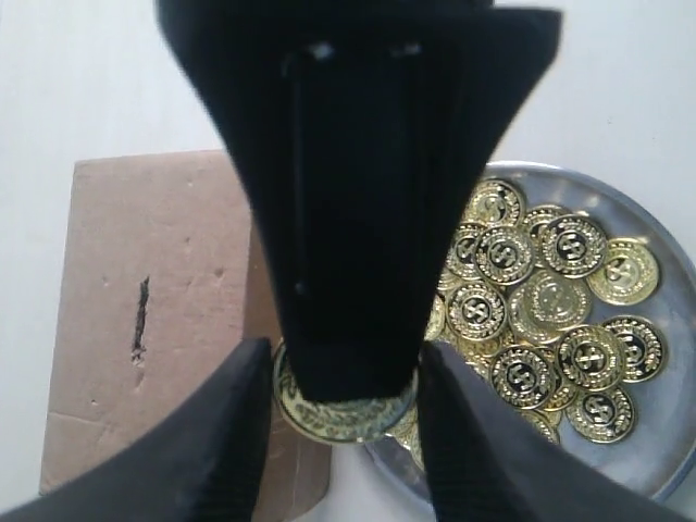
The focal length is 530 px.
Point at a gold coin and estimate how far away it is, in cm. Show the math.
Location: (626, 280)
Edge pixels: (611, 302), (643, 245)
Span in the image = sqrt((643 - 611)**2 + (302 - 245)**2) = 65 px
Actual span ~ 3.4 cm
Distance from the camera = focal length * actual span / span in the image = 530 * 3.4 / 65 = 27.7 cm
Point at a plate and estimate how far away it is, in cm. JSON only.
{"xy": [654, 459], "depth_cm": 26.7}
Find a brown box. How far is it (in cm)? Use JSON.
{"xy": [163, 244], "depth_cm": 29.0}
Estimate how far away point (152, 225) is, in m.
0.29
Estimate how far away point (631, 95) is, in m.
0.30
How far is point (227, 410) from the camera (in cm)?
8.5
